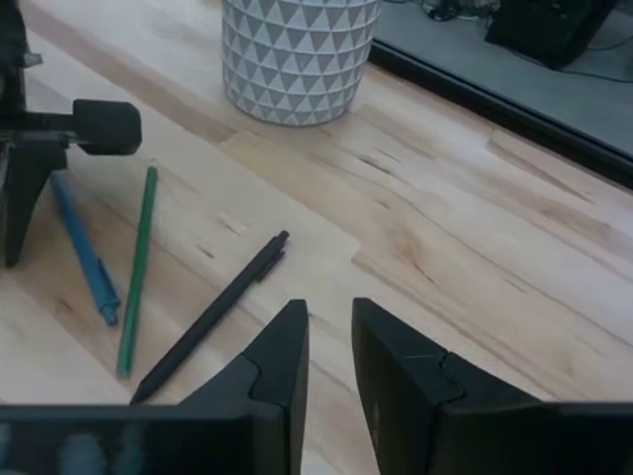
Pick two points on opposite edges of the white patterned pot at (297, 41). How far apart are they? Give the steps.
Physical size ≈ 12.2 cm
Edges: (223, 62), (364, 62)
Apparent size = 364 - 223 = 141 px
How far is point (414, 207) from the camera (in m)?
0.344
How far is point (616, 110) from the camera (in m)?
2.204
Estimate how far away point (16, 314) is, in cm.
24.9
